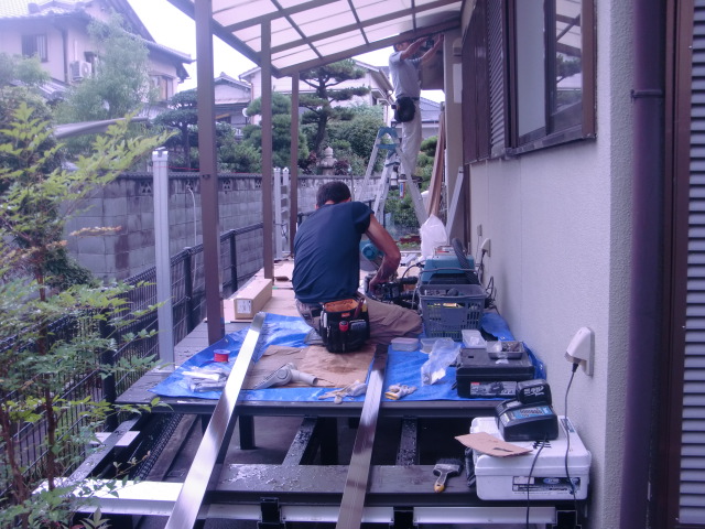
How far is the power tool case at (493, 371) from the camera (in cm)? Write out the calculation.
Edge pixels: (455, 372), (535, 372)
Physical size across the view ~ 33.4 cm
Apparent size = 535 - 455 = 80 px
Focal length ~ 770 px
Distance from the camera = focal length * physical size / apparent size = 770 * 33.4 / 80 = 321.5 cm
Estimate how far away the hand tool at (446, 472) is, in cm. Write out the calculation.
Edge pixels: (461, 461), (434, 490)
Physical size across the view ~ 11.8 cm
Apparent size = sqrt((461 - 434)**2 + (490 - 461)**2) = 40 px
Distance from the camera = focal length * physical size / apparent size = 770 * 11.8 / 40 = 227.2 cm
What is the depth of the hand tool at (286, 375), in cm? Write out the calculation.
Edge pixels: (255, 386), (317, 383)
Physical size across the view ~ 27.3 cm
Apparent size = sqrt((317 - 255)**2 + (386 - 383)**2) = 62 px
Distance from the camera = focal length * physical size / apparent size = 770 * 27.3 / 62 = 339.0 cm
